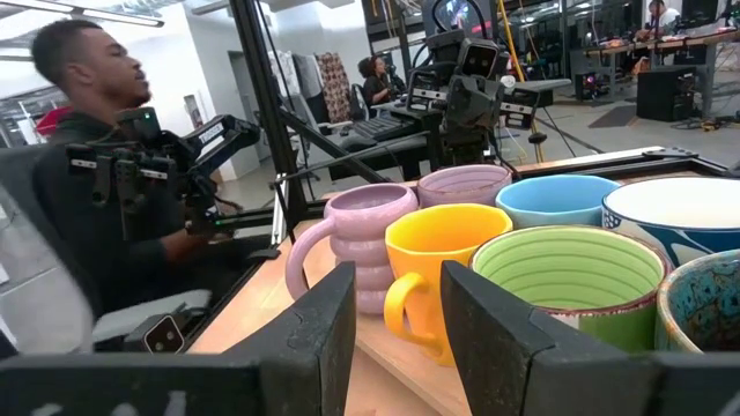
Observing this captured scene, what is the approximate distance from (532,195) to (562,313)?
186mm

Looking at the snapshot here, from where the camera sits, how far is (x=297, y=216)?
31.72 inches

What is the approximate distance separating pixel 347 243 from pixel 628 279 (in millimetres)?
199

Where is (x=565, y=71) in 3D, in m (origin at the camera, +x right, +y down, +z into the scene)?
(3.166, -2.229, 5.894)

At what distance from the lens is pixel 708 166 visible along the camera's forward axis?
607mm

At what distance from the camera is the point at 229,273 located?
28.31 inches

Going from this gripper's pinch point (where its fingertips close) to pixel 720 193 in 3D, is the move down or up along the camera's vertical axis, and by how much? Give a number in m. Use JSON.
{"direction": "up", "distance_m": 0.028}

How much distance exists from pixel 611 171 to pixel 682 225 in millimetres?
569

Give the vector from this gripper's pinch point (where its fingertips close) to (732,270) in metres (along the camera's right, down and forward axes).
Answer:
(0.134, 0.005, 0.037)

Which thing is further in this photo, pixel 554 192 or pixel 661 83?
pixel 661 83

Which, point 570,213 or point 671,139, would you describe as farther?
point 671,139

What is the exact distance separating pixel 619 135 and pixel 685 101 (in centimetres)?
90.9

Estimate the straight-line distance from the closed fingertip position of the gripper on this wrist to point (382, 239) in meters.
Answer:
0.203

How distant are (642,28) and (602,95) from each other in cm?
105.3

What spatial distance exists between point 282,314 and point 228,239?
86.5 cm

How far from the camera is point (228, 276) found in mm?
706

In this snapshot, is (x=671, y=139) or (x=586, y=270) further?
(x=671, y=139)

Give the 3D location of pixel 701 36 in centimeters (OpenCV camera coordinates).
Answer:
(376.9, -197.1, 417.3)

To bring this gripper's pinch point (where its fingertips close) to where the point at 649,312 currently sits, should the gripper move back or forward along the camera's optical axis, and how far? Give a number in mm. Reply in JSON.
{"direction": "forward", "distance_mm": 39}

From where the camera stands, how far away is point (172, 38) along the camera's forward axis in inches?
191.74

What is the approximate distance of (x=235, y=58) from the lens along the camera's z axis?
5.623m

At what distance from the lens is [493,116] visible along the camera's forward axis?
493mm

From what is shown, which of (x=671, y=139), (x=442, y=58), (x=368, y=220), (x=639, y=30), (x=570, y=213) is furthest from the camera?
(x=639, y=30)

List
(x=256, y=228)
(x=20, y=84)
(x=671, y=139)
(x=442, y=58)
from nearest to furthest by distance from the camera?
(x=442, y=58)
(x=256, y=228)
(x=671, y=139)
(x=20, y=84)

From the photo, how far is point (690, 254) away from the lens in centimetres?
18.2

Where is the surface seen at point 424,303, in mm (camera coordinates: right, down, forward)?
(37, 60, 241)

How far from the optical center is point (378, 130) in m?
1.203
